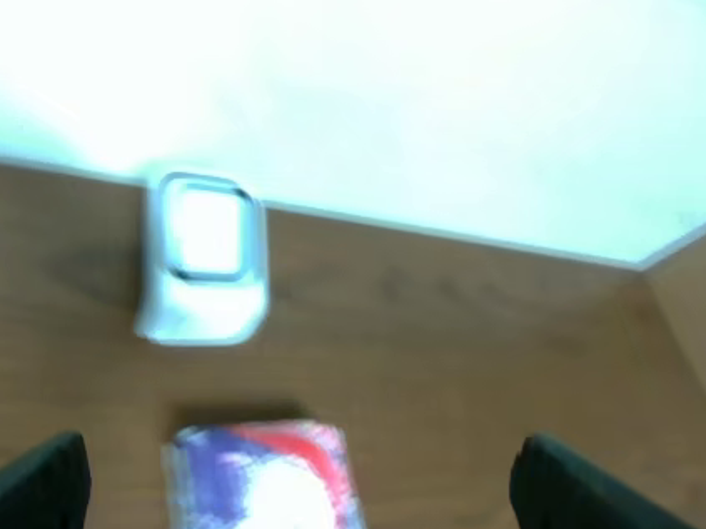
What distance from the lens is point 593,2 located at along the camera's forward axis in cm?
45.5

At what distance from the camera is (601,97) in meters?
0.561

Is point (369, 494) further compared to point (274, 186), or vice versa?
point (274, 186)

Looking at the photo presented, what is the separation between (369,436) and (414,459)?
1.97 inches

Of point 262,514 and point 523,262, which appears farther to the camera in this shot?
point 523,262

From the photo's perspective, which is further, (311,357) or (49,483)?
(311,357)

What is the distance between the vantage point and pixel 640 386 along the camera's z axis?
772mm

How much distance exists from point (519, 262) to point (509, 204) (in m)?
0.116

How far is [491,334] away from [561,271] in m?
0.228

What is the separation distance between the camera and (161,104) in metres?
0.434

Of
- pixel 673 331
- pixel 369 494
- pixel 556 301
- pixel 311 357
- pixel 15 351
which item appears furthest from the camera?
pixel 673 331

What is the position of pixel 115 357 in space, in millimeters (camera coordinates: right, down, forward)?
(-185, 73, 405)

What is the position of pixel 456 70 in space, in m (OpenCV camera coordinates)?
(0.088, -0.167, 0.481)

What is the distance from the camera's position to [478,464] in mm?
543

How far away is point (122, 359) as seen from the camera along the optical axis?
1.338 feet

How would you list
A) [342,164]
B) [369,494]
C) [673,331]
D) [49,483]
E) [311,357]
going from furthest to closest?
1. [673,331]
2. [342,164]
3. [311,357]
4. [369,494]
5. [49,483]

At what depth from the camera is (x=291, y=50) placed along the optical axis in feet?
1.382

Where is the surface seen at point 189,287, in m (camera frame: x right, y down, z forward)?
(-0.123, 0.018, 0.398)

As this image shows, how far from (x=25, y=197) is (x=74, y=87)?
4.20 inches

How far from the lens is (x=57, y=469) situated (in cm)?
8.3

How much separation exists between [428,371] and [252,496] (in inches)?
10.82

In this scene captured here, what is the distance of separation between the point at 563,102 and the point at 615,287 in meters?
0.432

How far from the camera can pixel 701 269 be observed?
900 millimetres
